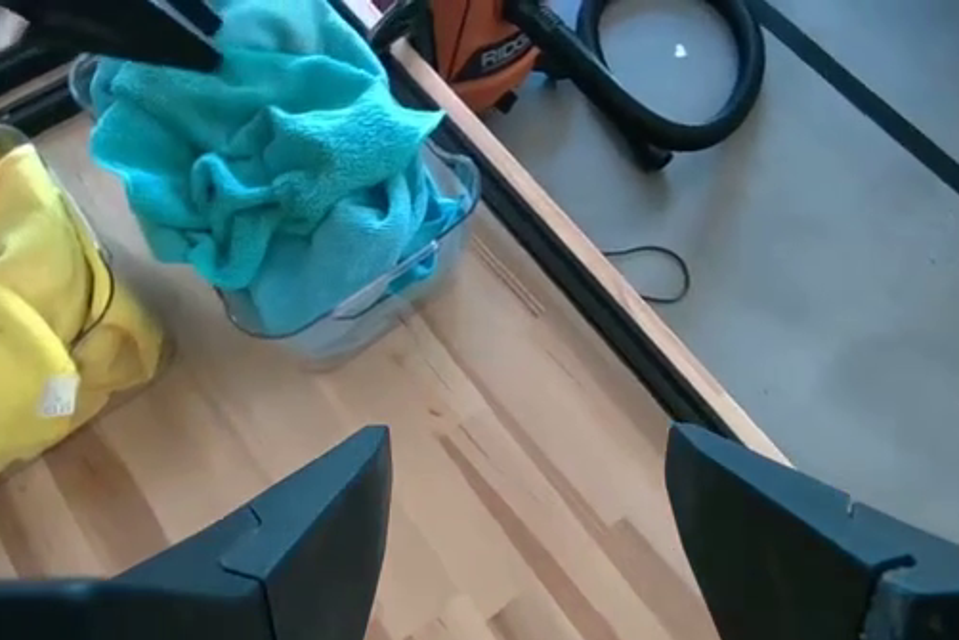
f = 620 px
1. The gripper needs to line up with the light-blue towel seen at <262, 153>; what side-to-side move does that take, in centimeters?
left 14.5
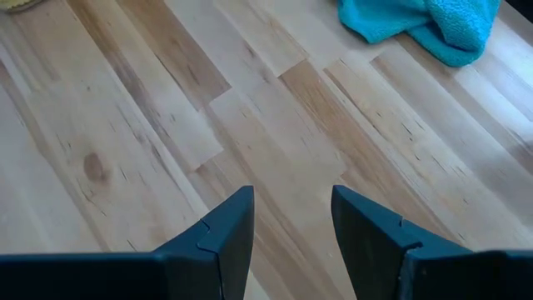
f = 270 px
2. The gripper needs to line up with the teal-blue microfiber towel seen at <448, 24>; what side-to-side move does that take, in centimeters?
right 17.0
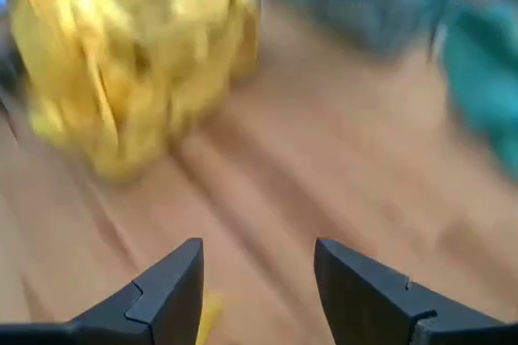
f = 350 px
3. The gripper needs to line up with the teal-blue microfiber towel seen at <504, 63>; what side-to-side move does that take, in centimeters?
right 26.5
